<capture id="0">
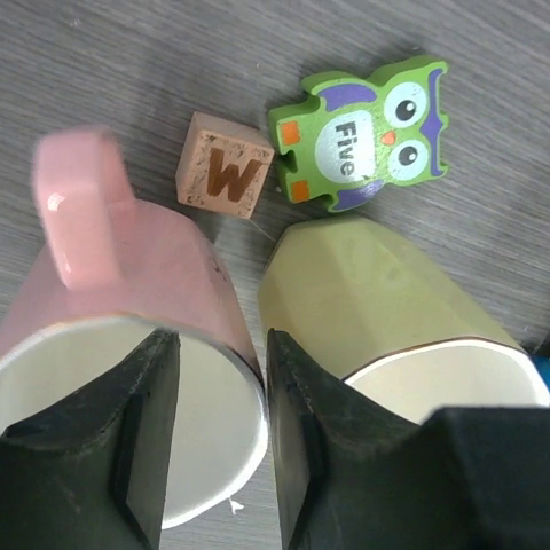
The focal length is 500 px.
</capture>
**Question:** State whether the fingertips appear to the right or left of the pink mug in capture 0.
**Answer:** right

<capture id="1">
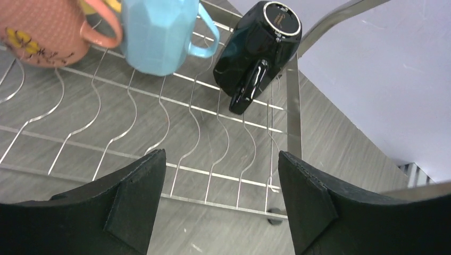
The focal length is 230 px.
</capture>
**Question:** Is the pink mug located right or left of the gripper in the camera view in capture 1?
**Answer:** left

